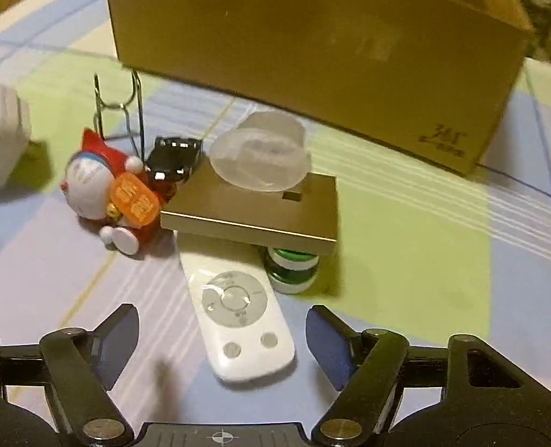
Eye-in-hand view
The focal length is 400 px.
**Distance from camera: which is greater, pixel (326, 70) or pixel (537, 114)?
[A] pixel (537, 114) [B] pixel (326, 70)**
A

**Which is closer to where the photo was taken from, pixel (183, 208) or pixel (248, 412)?
[A] pixel (248, 412) [B] pixel (183, 208)**
A

**Could you estimate how far pixel (63, 320) is from the camera?
[A] 1.7 inches [B] 0.8 inches [C] 7.4 inches [D] 3.5 inches**
C

**What is the distance between the camera and pixel (19, 229)?
[A] 4.3 inches [B] 8.7 inches**
B

